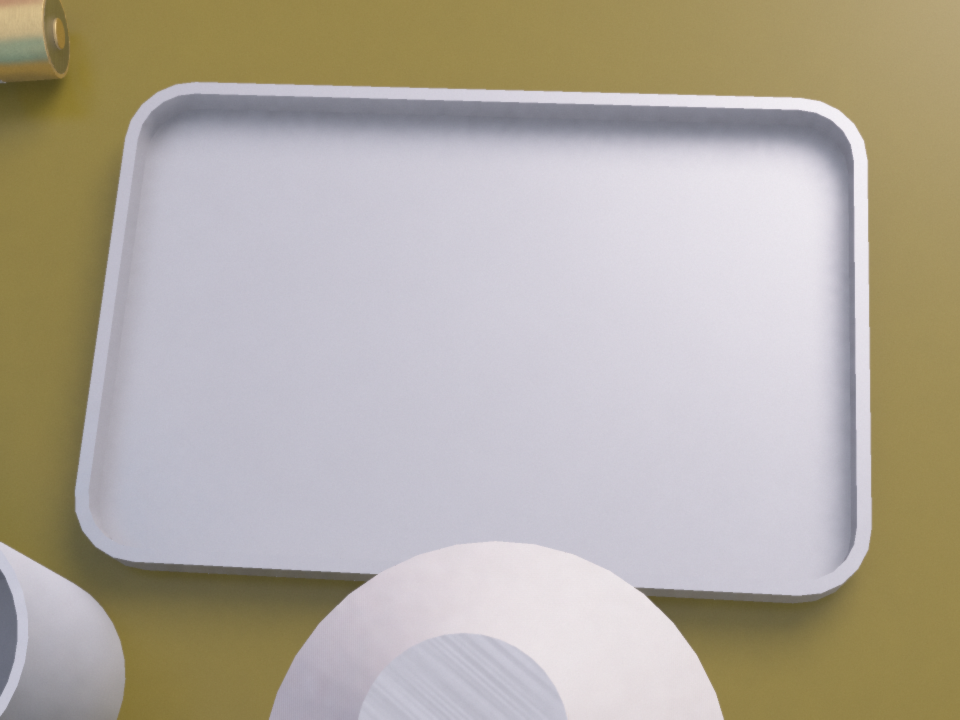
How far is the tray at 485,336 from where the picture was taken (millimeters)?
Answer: 566mm
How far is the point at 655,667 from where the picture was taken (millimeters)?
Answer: 283mm
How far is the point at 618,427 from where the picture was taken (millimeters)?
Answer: 553mm
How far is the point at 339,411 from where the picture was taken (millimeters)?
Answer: 561mm
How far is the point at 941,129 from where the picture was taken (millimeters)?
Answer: 582mm
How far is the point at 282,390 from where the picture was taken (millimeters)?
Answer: 565mm
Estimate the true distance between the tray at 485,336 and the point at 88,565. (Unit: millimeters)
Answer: 159mm
